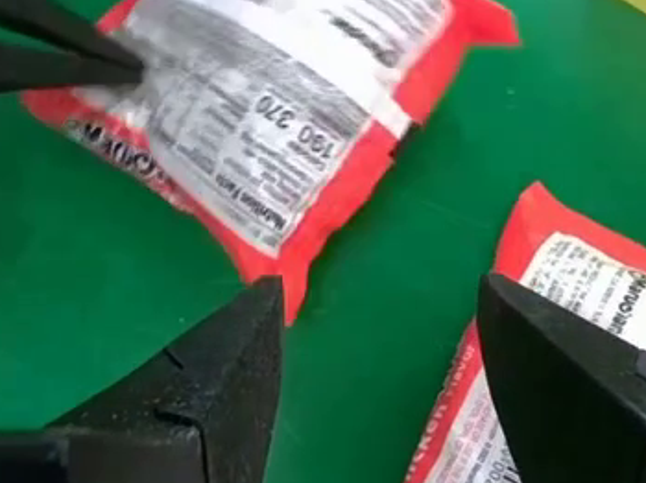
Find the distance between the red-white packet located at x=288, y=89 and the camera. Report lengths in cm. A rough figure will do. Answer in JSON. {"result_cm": 18}
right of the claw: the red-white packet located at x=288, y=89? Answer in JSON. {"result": false}
